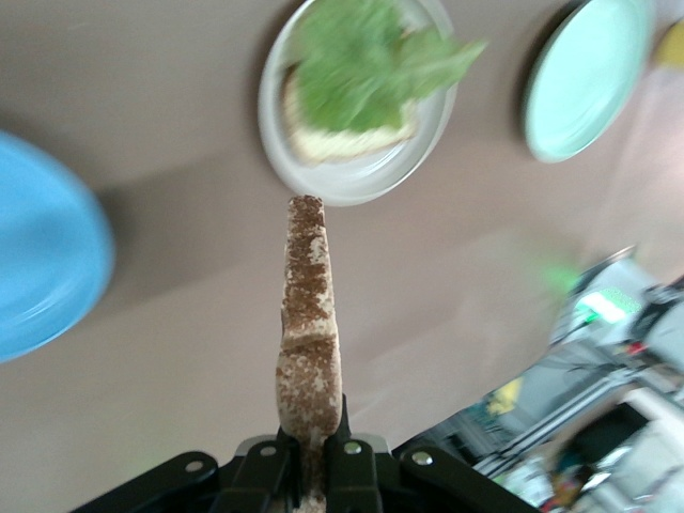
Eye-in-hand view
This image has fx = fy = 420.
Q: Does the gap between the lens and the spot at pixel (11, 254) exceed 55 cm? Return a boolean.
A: False
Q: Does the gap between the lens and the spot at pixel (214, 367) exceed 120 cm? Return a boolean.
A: False
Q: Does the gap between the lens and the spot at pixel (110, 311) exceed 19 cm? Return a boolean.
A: True
